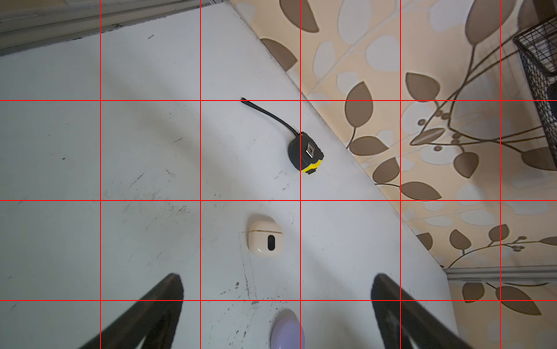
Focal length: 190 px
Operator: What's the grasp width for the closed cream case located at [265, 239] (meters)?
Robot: 0.051
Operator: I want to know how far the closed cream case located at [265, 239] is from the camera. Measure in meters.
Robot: 0.266
